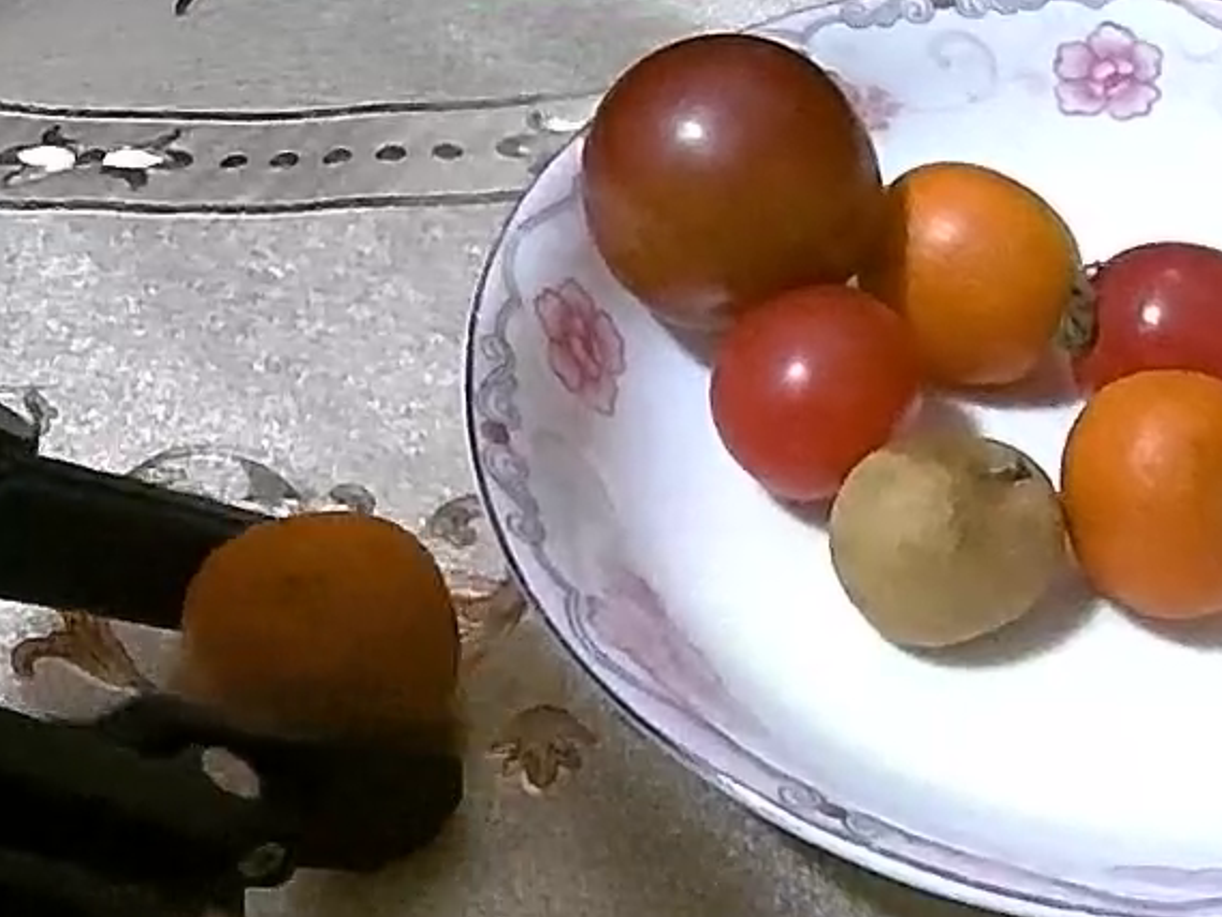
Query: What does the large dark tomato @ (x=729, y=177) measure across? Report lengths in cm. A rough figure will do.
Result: 4 centimetres
